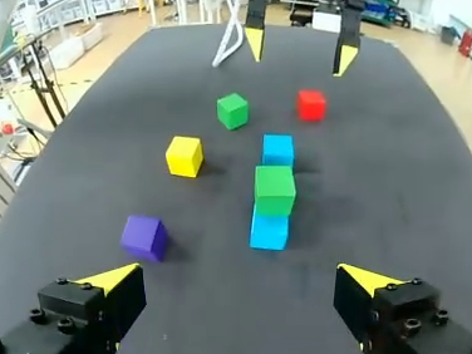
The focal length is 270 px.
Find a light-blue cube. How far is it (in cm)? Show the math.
Location: (270, 229)
Endpoints: (251, 227), (288, 231)
Size in the image = sqrt((288 - 251)**2 + (231 - 227)**2) = 37 px
True size ~ 3.1 cm
Depth = focal length * true size / size in the image = 270 * 3.1 / 37 = 22.6 cm
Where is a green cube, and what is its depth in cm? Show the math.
Location: (275, 191)
Endpoints: (275, 166), (275, 215)
Size in the image = 215 - 166 = 49 px
True size ~ 4.0 cm
Depth = focal length * true size / size in the image = 270 * 4.0 / 49 = 22.0 cm
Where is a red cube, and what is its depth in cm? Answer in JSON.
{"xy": [311, 103], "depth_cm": 33.1}
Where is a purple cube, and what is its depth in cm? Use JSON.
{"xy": [144, 240], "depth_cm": 20.3}
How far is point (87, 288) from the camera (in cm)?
6.7
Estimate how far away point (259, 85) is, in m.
0.405
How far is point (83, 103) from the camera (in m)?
0.389
